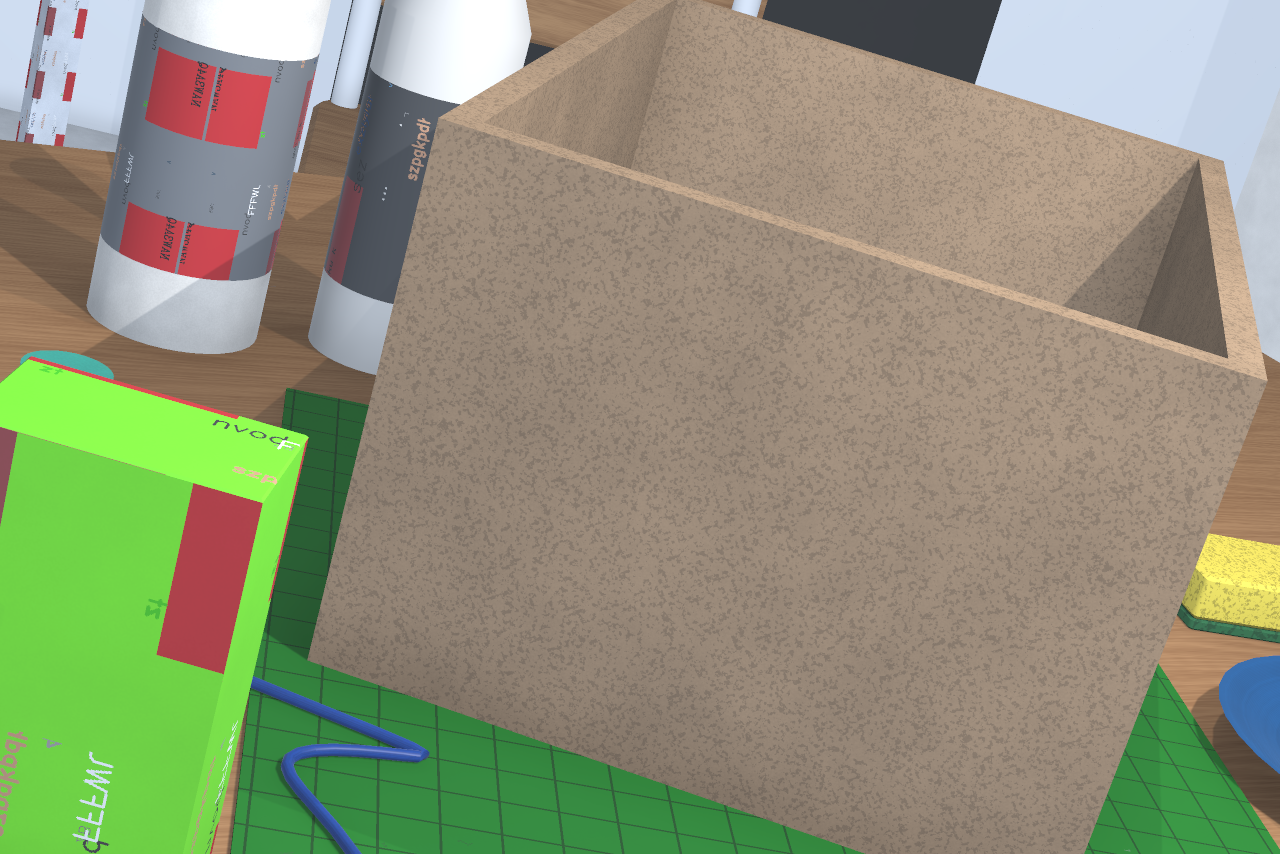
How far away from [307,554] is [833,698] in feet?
0.82

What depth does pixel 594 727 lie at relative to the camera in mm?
864

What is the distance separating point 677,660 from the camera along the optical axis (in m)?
0.85

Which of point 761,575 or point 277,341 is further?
point 277,341

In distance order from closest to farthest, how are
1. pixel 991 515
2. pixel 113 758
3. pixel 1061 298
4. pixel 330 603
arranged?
pixel 113 758 < pixel 991 515 < pixel 330 603 < pixel 1061 298

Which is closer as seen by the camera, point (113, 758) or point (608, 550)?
point (113, 758)

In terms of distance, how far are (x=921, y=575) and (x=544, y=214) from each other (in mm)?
186

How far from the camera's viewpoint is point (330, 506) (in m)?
1.02

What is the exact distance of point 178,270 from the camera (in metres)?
1.13

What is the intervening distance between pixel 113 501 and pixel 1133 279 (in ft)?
2.19

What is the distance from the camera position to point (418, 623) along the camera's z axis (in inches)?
34.08

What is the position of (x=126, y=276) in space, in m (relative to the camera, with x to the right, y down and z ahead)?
(-0.255, -0.075, 1.137)

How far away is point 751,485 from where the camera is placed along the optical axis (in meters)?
0.82

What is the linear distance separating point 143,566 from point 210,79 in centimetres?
50.6

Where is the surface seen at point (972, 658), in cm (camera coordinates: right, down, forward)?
(12.0, 8.4, 82.5)

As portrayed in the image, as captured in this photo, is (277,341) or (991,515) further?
(277,341)

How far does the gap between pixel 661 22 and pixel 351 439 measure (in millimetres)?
259

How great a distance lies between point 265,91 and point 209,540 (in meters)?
0.52

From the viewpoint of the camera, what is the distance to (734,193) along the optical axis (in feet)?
3.90

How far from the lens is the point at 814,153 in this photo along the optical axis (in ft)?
3.85

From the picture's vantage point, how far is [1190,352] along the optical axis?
2.563ft

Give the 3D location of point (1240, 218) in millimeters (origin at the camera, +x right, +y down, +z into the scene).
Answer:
(748, -260, 2846)

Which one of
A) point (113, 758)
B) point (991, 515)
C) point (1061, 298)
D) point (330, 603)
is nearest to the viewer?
point (113, 758)
